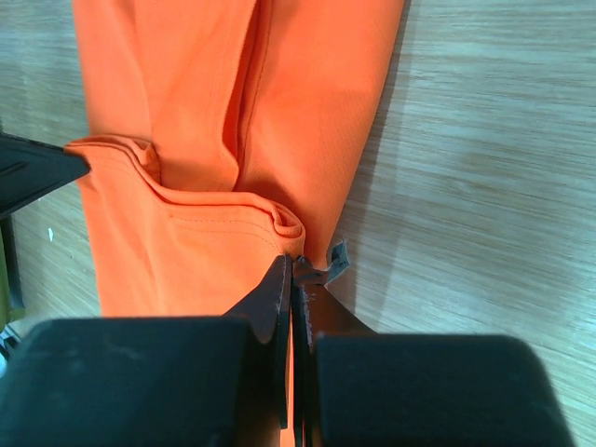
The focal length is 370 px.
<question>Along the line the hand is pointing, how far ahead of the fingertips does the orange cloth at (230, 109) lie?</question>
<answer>~0.080 metres</answer>
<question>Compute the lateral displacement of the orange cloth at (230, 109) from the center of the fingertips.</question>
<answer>Left by 0.032 metres</answer>
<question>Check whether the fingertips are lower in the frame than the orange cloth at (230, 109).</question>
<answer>Yes</answer>
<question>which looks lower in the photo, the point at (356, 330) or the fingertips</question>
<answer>The point at (356, 330)</answer>
